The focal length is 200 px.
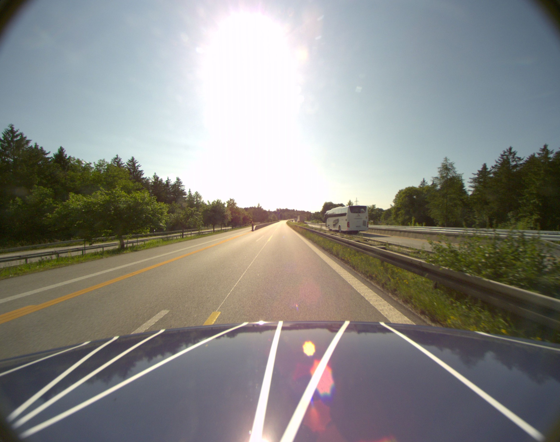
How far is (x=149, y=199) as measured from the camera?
14.0m

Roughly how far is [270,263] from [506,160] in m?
76.6

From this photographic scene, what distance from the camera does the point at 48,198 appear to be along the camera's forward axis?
93.1 ft

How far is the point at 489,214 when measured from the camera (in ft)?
181

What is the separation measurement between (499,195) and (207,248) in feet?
264

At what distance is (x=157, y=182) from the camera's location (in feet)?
212

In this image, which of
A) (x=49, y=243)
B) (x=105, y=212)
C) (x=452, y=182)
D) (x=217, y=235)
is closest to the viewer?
(x=105, y=212)

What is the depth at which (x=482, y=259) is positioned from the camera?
9009 millimetres

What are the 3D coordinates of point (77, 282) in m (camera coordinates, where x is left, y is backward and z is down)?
(6.01, -5.80, 1.74)

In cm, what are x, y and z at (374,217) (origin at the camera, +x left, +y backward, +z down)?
(-1009, -2120, -65)

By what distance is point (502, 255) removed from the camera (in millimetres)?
9706

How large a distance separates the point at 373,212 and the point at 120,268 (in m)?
21.2

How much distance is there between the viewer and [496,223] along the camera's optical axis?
178 feet

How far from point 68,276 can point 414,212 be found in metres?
80.0

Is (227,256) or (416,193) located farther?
(416,193)

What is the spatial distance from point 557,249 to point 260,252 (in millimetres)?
13086

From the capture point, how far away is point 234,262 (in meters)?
7.97

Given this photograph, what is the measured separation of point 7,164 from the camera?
99.6 feet

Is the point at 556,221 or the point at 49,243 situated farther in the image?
the point at 556,221

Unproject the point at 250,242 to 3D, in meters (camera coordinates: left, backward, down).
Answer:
(2.46, -15.71, 1.51)

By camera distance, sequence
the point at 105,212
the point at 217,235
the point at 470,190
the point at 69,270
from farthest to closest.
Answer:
1. the point at 470,190
2. the point at 217,235
3. the point at 105,212
4. the point at 69,270

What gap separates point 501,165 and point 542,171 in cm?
2375

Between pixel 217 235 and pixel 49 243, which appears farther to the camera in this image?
pixel 49 243
